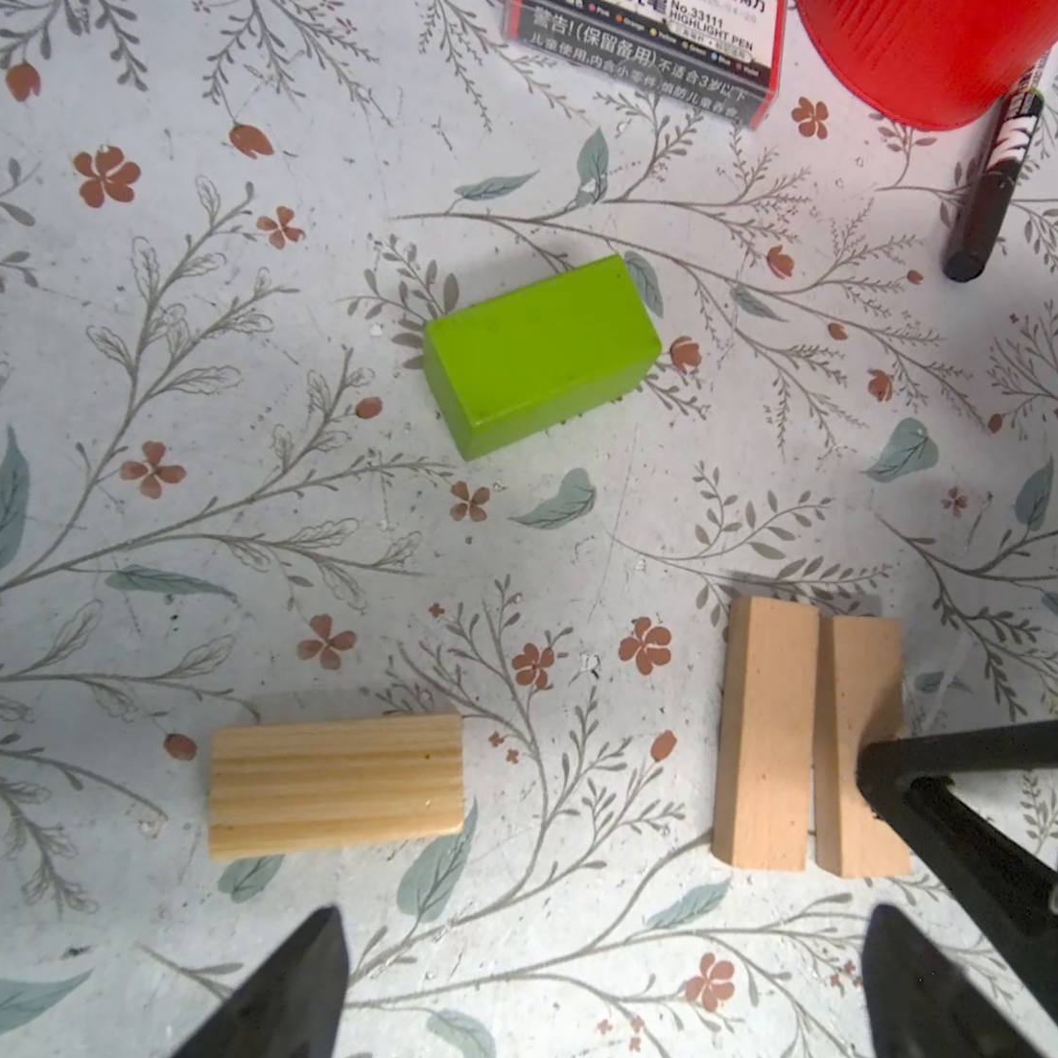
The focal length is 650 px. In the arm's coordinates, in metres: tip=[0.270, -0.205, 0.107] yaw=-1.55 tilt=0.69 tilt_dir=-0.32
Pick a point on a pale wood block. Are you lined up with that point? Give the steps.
Pale wood block: pixel (363, 781)
Spot straight below the gripper: (508, 827)
Error right in the image: about -0.039 m
Error up in the image: about 0.015 m
Image right, in the arm's axes = (cos(yaw), sin(yaw)) = (cos(-1.55), sin(-1.55)) = (0.021, -1.000)
Image up, in the arm's axes = (-sin(yaw), cos(yaw)) = (1.000, 0.021)
Move = error right * image right + error up * image up = -0.039 * (0.021, -1.000) + 0.015 * (1.000, 0.021) = (0.014, 0.039) m
New position = tip + move = (0.270, -0.205) + (0.014, 0.039) = (0.284, -0.166) m
Distance to move = sqrt(0.014^2 + 0.039^2) = 0.041 m
Lined up (within 0.02 m)? 0.041 >= 0.02, so no
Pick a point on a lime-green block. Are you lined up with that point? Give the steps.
Lime-green block: pixel (541, 353)
Spot straight below the gripper: (508, 827)
Error right in the image: about 0.002 m
Error up in the image: about 0.120 m
Image right, in the arm's axes = (cos(yaw), sin(yaw)) = (cos(-1.55), sin(-1.55)) = (0.021, -1.000)
Image up, in the arm's axes = (-sin(yaw), cos(yaw)) = (1.000, 0.021)
Move = error right * image right + error up * image up = 0.002 * (0.021, -1.000) + 0.120 * (1.000, 0.021) = (0.120, 0.001) m
New position = tip + move = (0.270, -0.205) + (0.120, 0.001) = (0.390, -0.204) m
Distance to move = sqrt(0.120^2 + 0.001^2) = 0.120 m
Lined up (within 0.02 m)? 0.120 >= 0.02, so no
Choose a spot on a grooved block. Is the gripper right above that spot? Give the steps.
Grooved block: pixel (861, 849)
Spot straight below the gripper: (508, 827)
Error right in the image: about 0.107 m
Error up in the image: about -0.009 m
Image right, in the arm's axes = (cos(yaw), sin(yaw)) = (cos(-1.55), sin(-1.55)) = (0.021, -1.000)
Image up, in the arm's axes = (-sin(yaw), cos(yaw)) = (1.000, 0.021)
Move = error right * image right + error up * image up = 0.107 * (0.021, -1.000) + (-0.009) * (1.000, 0.021) = (-0.007, -0.107) m
New position = tip + move = (0.270, -0.205) + (-0.007, -0.107) = (0.263, -0.312) m
Distance to move = sqrt((-0.007)^2 + (-0.107)^2) = 0.107 m
Lined up (within 0.02 m)? 0.107 >= 0.02, so no
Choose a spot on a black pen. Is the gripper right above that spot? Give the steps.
Black pen: pixel (976, 229)
Spot straight below the gripper: (508, 827)
Error right in the image: about 0.170 m
Error up in the image: about 0.197 m
Image right, in the arm's axes = (cos(yaw), sin(yaw)) = (cos(-1.55), sin(-1.55)) = (0.021, -1.000)
Image up, in the arm's axes = (-sin(yaw), cos(yaw)) = (1.000, 0.021)
Move = error right * image right + error up * image up = 0.170 * (0.021, -1.000) + 0.197 * (1.000, 0.021) = (0.201, -0.166) m
New position = tip + move = (0.270, -0.205) + (0.201, -0.166) = (0.471, -0.371) m
Distance to move = sqrt(0.201^2 + (-0.166)^2) = 0.261 m
Lined up (within 0.02 m)? 0.261 >= 0.02, so no
